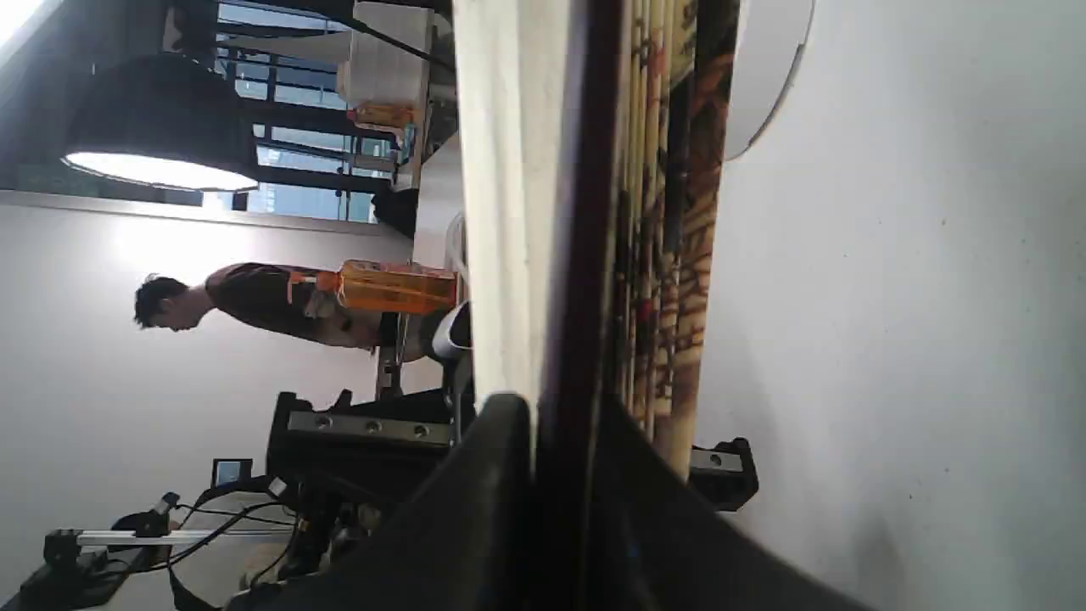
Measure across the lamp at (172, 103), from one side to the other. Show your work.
Actual size ≈ 57.4 cm
Edge pixels: (157, 186), (181, 55)
Size in pixels = √((181 - 157)² + (186 - 55)²) = 133 px
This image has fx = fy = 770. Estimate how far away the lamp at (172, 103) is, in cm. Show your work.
Depth = focal length × actual size / size in pixels = 770 × 57.4 / 133 = 332.3 cm
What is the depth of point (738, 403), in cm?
39.0
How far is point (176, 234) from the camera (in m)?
3.523
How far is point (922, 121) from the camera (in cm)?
27.8
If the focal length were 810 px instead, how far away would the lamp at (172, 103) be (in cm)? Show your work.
Depth = focal length × actual size / size in pixels = 810 × 57.4 / 133 = 349.6 cm
